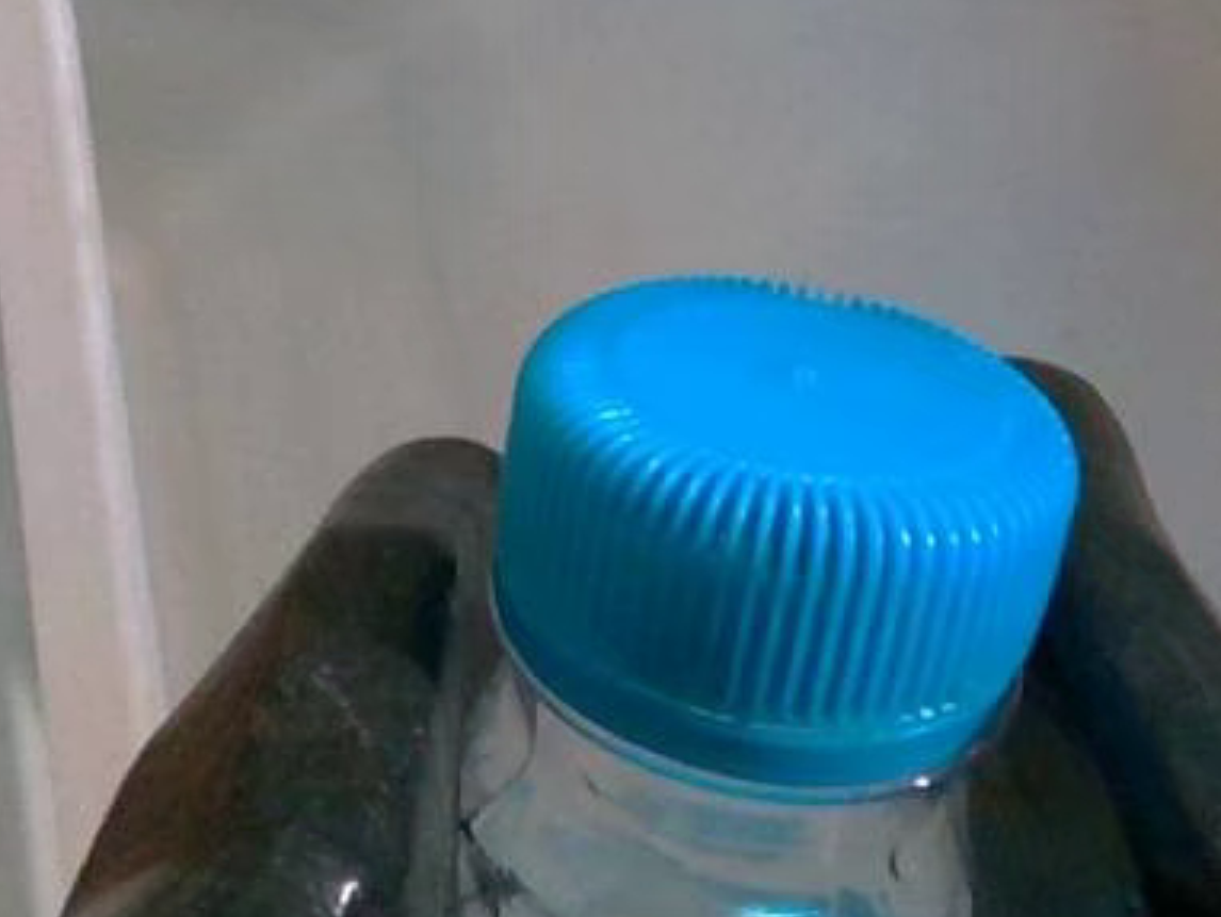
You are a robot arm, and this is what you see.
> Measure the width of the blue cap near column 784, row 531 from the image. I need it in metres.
0.028 metres
